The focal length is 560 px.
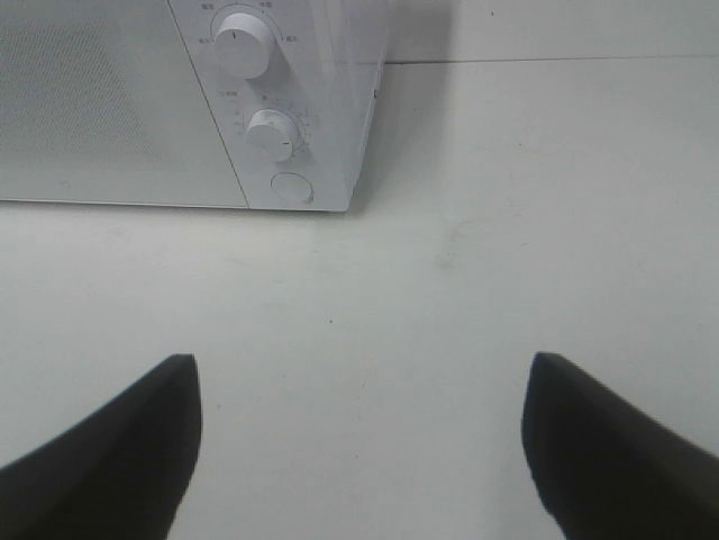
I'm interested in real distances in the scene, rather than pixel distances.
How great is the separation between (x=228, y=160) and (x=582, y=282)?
29.5 centimetres

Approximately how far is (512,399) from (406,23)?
0.500 meters

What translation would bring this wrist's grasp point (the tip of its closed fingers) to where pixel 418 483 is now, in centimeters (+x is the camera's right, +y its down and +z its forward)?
(3.6, 11.5, 23.2)

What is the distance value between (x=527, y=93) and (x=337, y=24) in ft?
0.857

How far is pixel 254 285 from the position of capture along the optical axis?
0.468m

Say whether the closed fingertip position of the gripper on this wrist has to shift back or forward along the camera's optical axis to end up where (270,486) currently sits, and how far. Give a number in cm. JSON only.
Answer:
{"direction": "forward", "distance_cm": 24.2}

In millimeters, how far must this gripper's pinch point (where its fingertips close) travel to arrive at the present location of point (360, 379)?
288

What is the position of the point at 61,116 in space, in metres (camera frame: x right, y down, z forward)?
(-0.236, -0.104, 0.448)

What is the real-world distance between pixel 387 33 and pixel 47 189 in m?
0.393

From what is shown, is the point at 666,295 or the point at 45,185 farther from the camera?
the point at 45,185

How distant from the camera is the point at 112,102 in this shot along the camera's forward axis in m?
0.429

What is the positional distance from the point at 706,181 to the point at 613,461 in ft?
1.579

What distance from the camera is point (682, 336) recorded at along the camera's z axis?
39.3cm

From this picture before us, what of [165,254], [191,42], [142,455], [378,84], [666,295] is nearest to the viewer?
[142,455]

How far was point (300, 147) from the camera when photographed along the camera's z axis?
0.432m

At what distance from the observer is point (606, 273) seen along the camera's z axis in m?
0.434

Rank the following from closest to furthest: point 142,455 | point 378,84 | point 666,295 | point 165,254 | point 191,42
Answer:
point 142,455
point 191,42
point 666,295
point 165,254
point 378,84

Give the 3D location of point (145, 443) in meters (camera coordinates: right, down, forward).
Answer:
(-0.035, 0.031, 0.091)

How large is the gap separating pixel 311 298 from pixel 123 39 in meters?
0.229

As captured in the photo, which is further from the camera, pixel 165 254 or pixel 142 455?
pixel 165 254

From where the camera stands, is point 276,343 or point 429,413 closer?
point 429,413

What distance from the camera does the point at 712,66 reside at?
57.8 cm

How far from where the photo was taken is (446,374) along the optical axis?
1.299ft

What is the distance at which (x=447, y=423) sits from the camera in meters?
0.374

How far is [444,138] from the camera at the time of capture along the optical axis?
557mm

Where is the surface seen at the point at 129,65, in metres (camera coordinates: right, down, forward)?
(-0.162, -0.128, 0.398)

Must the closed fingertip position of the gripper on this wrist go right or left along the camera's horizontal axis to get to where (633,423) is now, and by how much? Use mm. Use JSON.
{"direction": "right", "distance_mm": 44}
